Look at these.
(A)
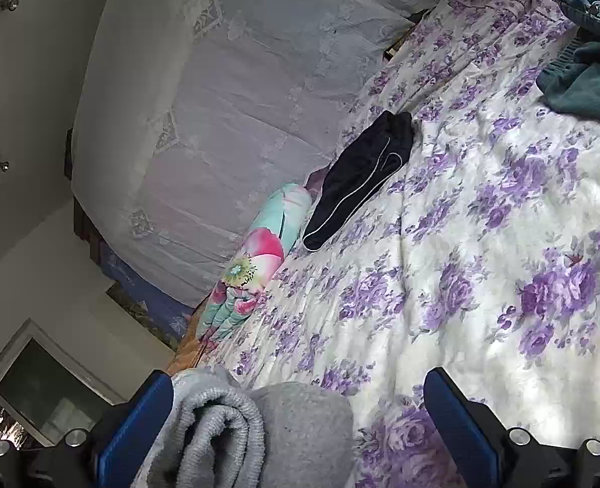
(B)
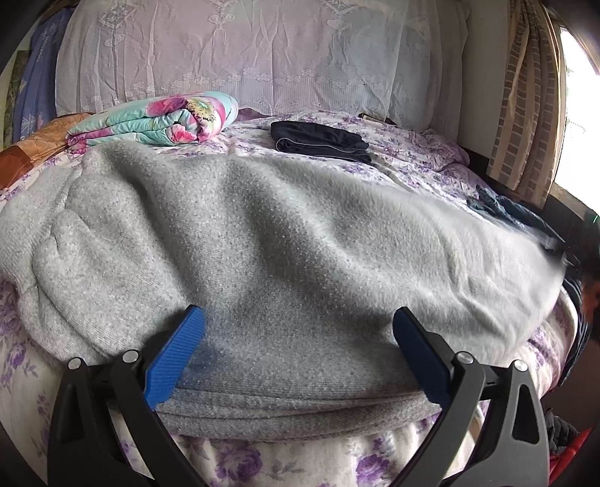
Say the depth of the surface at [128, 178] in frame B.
3.6 in, roughly.

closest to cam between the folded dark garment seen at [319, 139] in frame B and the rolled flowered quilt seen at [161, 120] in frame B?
The rolled flowered quilt is nearer the lens.

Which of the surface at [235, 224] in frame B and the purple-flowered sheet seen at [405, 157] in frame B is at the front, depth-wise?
The surface at [235, 224] in frame B, by the look of it.

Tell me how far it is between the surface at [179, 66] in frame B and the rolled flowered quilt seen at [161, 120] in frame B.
It comes to 18.4 in.

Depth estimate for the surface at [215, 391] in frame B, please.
Around 2.7 in.

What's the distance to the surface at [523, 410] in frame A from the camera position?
It's 3.0 in away.

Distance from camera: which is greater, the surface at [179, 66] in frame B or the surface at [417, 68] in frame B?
The surface at [417, 68] in frame B is the more distant one.

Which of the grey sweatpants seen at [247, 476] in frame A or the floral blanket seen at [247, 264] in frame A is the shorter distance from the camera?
Pretty sure it's the grey sweatpants.

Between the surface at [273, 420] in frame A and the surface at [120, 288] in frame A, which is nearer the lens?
The surface at [273, 420] in frame A, I think.

